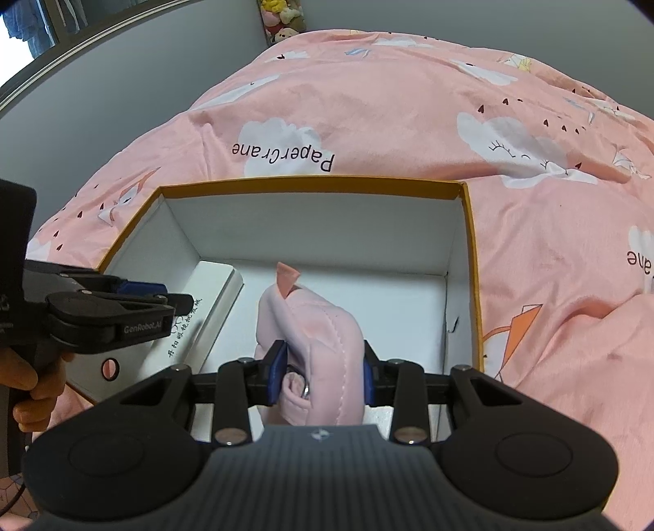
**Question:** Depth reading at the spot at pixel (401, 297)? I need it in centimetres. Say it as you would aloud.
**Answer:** twenty-nine centimetres

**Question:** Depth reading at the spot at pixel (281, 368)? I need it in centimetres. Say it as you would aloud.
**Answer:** eleven centimetres

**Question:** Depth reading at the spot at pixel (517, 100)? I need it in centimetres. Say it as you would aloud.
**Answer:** thirty-six centimetres

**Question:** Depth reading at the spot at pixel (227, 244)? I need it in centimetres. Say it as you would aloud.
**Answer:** thirty-three centimetres

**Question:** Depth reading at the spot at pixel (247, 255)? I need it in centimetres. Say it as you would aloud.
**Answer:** thirty-four centimetres

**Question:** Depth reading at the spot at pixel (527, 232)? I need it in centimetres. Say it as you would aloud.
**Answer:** twenty-seven centimetres

